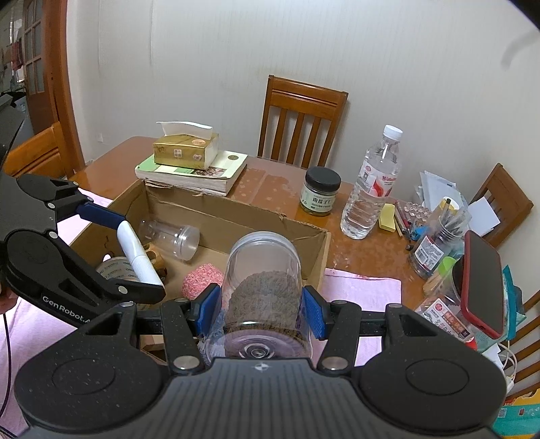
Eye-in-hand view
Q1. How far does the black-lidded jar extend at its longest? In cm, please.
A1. 10.0

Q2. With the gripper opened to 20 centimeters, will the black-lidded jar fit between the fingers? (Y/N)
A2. Y

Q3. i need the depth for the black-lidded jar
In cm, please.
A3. 45.7

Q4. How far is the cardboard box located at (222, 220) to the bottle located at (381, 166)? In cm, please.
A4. 26.6

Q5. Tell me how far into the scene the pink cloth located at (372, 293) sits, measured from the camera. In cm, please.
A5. 37.3

